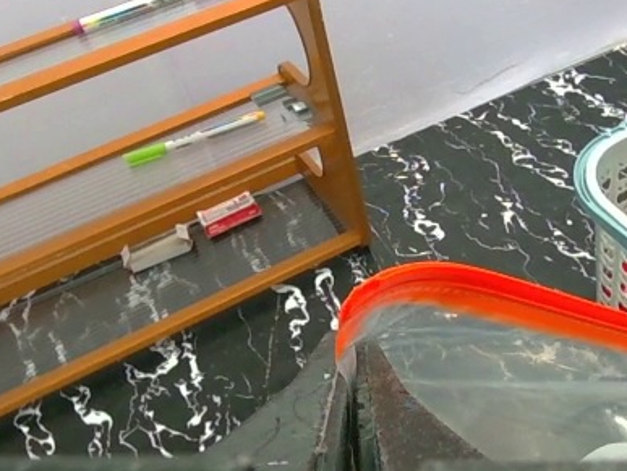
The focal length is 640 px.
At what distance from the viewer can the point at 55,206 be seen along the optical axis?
2.002ft

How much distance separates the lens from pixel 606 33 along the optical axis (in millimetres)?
897

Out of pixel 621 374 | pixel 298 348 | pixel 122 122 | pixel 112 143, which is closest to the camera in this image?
pixel 621 374

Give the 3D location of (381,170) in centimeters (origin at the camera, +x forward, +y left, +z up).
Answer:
(79.4, -8.6, 8.0)

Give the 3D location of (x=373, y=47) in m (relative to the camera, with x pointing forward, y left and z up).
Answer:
(0.786, -0.075, 0.230)

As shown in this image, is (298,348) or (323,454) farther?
(298,348)

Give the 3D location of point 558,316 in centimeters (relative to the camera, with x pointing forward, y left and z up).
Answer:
(17.2, -6.8, -2.3)

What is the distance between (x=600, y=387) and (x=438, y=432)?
12.7cm

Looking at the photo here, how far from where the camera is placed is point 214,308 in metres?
0.649

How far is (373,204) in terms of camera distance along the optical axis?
748mm

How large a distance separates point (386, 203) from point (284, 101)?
0.579 feet

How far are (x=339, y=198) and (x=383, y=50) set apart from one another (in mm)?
222

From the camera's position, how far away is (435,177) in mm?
759

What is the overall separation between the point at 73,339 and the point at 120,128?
23.9 centimetres

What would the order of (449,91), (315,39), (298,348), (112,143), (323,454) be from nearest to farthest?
(323,454) < (315,39) < (298,348) < (112,143) < (449,91)

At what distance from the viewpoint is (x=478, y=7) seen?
805 millimetres

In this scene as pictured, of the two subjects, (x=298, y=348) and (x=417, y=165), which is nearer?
(x=298, y=348)

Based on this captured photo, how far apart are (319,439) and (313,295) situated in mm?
576

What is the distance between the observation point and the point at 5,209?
2.061 feet

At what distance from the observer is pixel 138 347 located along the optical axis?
638mm

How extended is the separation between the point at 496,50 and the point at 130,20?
509mm

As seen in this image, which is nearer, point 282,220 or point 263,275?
point 263,275

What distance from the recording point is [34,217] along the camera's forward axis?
1.982 ft
